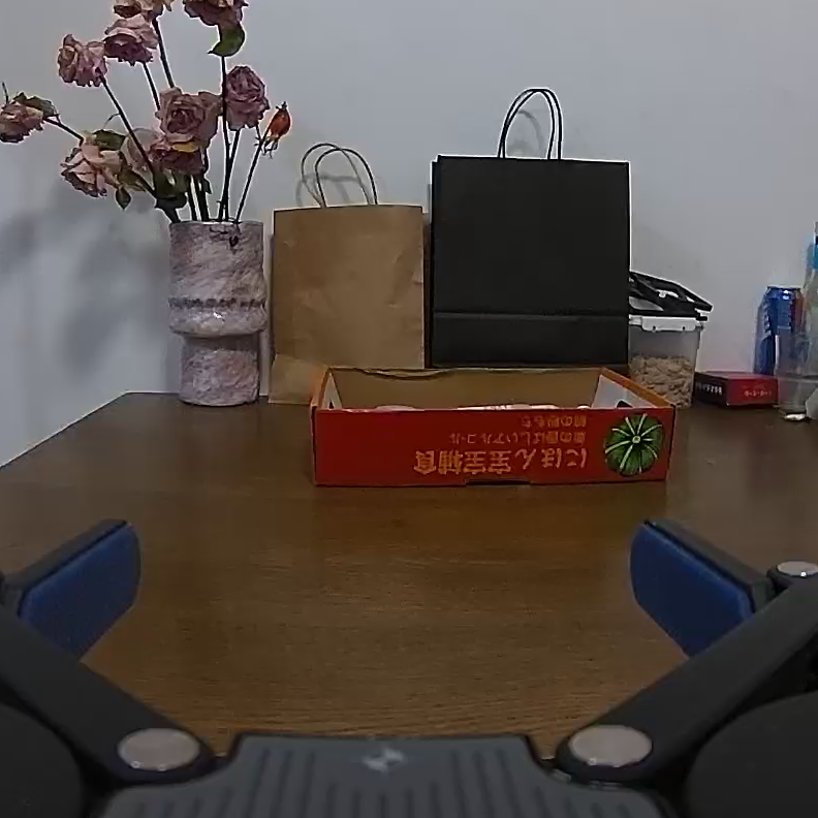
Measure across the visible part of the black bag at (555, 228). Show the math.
True span ≈ 25.6 cm
Edges: (431, 227), (629, 229)
Apparent span = √((629 − 431)² + (229 − 227)²) = 198 px
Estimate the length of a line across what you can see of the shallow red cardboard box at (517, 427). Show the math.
True span ≈ 32.5 cm
Edges: (312, 427), (672, 427)
Apparent span = 672 − 312 = 360 px
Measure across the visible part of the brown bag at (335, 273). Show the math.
True span ≈ 20.8 cm
Edges: (272, 273), (423, 273)
Apparent span = 423 − 272 = 151 px
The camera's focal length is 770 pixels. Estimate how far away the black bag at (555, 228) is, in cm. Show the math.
Depth = focal length × true span / apparent span = 770 × 25.6 / 198 = 99.6 cm
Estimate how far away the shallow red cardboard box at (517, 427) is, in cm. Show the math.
Depth = focal length × true span / apparent span = 770 × 32.5 / 360 = 69.5 cm
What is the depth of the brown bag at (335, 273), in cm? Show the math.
Depth = focal length × true span / apparent span = 770 × 20.8 / 151 = 106.1 cm
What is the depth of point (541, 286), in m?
0.966
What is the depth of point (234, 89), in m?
0.866
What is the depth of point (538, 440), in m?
0.666
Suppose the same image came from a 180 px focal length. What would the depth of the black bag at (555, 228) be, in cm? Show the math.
Depth = focal length × true span / apparent span = 180 × 25.6 / 198 = 23.3 cm
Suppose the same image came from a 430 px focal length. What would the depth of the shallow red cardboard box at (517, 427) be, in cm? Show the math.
Depth = focal length × true span / apparent span = 430 × 32.5 / 360 = 38.8 cm
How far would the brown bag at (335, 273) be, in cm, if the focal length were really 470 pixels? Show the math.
Depth = focal length × true span / apparent span = 470 × 20.8 / 151 = 64.7 cm
